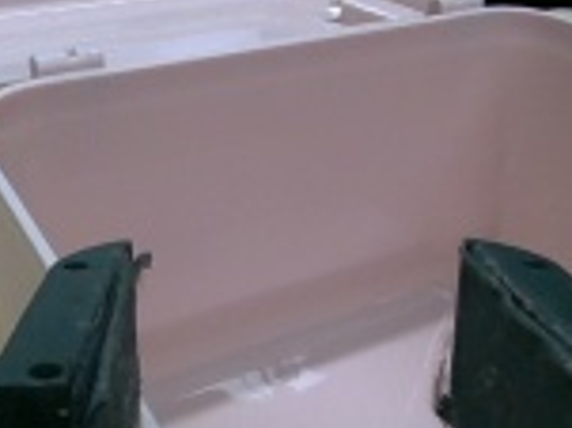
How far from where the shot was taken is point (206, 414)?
29.5cm

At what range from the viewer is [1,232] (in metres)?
0.18

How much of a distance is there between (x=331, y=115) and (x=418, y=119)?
41mm

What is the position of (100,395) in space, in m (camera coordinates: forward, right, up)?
(0.080, -0.018, -0.018)

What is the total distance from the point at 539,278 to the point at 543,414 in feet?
0.06

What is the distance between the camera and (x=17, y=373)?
73 mm

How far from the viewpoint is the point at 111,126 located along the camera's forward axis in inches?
9.17

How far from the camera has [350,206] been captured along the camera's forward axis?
12.19 inches

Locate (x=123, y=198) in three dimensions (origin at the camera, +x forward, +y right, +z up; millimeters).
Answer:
(248, -50, 4)

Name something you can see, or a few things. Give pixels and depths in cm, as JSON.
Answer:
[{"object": "open pink box", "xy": [562, 172], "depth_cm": 31.5}]

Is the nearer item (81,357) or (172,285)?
(81,357)

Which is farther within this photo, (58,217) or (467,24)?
(467,24)

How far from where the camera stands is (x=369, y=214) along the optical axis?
1.043 feet

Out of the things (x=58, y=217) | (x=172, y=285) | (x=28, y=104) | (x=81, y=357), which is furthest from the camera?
(x=172, y=285)

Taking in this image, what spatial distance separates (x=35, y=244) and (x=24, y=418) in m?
0.09

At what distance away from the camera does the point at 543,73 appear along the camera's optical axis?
0.31 meters

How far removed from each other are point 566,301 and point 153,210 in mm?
184

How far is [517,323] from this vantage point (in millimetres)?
87
